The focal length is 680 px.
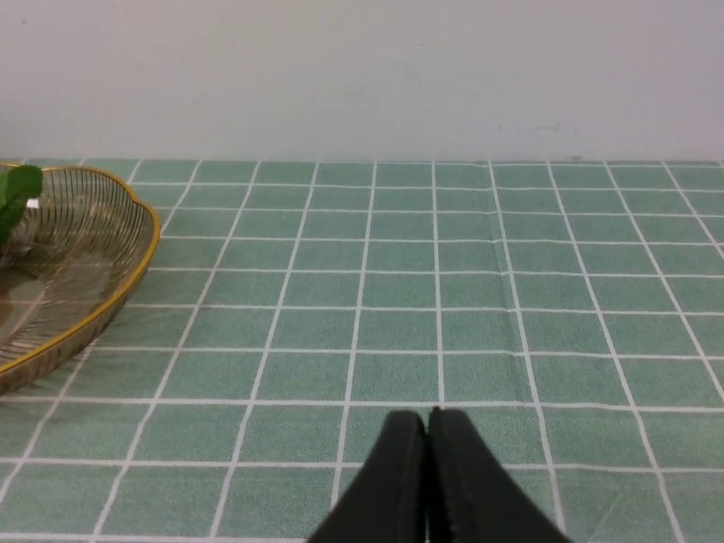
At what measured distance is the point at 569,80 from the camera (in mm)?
551

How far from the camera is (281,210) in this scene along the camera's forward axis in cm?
52.9

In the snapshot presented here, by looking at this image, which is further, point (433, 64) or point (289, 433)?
point (433, 64)

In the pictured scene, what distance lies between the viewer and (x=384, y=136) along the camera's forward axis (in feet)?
1.927

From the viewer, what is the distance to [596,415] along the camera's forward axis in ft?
1.137

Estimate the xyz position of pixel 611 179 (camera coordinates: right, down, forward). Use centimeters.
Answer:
(21.2, -7.9, 57.3)

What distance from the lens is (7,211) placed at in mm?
466

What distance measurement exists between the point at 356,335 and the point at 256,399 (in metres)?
0.072

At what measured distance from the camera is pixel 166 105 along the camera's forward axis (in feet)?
1.908

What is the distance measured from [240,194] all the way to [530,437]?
315 mm

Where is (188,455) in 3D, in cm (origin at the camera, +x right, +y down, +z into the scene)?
(-8.2, 8.8, 33.2)

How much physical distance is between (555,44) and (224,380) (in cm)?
36.4

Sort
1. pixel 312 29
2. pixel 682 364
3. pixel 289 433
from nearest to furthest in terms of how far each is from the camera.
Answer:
1. pixel 289 433
2. pixel 682 364
3. pixel 312 29

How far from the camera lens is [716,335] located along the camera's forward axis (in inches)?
15.86

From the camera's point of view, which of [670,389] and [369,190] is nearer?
[670,389]

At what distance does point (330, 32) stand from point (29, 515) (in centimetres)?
38.9

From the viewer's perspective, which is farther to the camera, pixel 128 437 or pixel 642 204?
pixel 642 204

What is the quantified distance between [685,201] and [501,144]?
158mm

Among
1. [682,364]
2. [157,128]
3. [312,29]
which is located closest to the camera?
[682,364]

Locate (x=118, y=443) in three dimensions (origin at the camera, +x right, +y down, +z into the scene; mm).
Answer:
(-118, 84, 342)

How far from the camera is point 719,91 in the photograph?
55.1 centimetres

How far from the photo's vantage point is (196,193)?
1.815 feet

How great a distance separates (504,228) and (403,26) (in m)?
0.175
